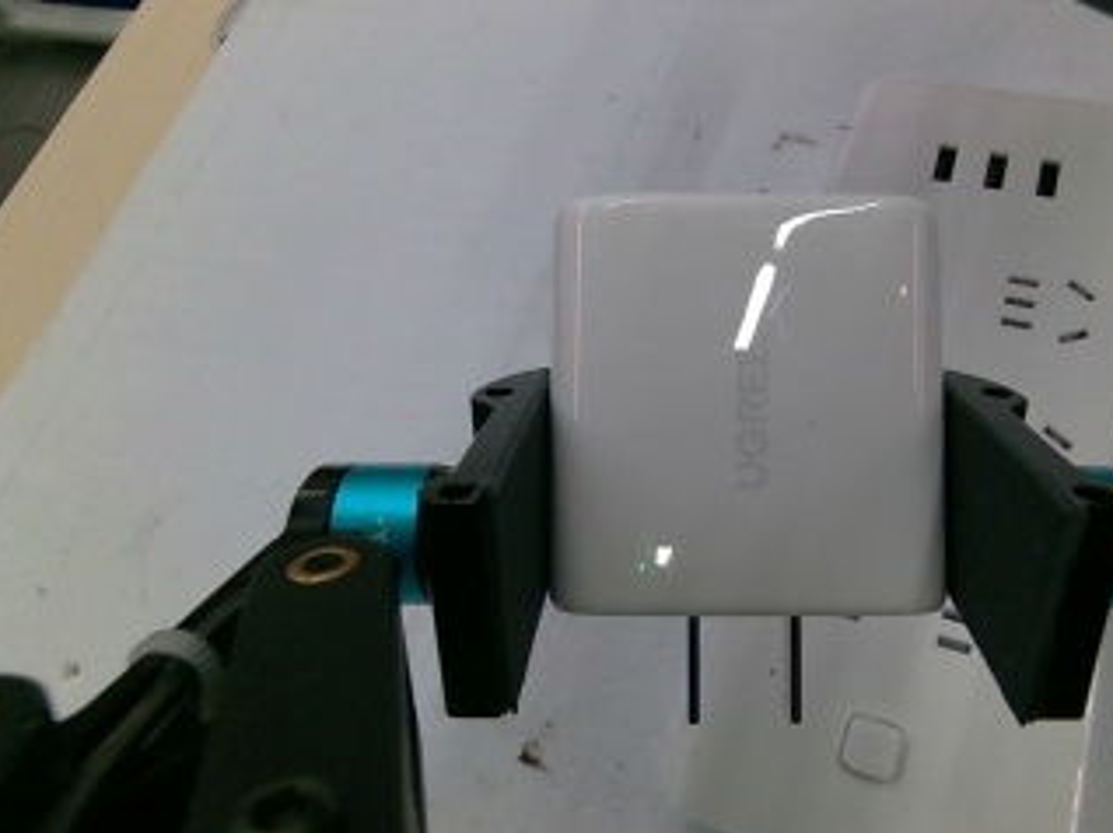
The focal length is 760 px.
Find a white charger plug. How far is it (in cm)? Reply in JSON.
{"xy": [747, 348], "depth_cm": 8.2}
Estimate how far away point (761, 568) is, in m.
0.080
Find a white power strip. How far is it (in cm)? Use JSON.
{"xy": [904, 761], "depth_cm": 16.2}
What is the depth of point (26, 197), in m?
0.345
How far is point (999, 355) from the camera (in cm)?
19.4
